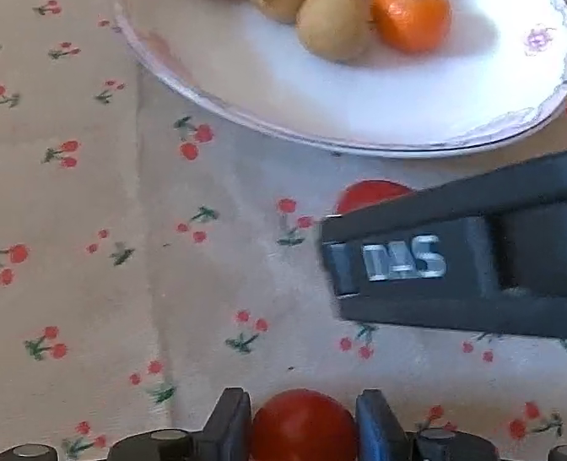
viewer distance to the spot at pixel column 136, row 253: 194 mm
depth reading for the spot at pixel column 297, row 376: 181 mm
the spot at pixel column 388, row 192 distance to camera: 191 mm
proximity winner the spot at pixel column 341, row 127 vs the spot at pixel column 461, row 3: the spot at pixel column 341, row 127
how much farther the spot at pixel column 125, row 324 is than the spot at pixel column 515, row 234: 112 mm
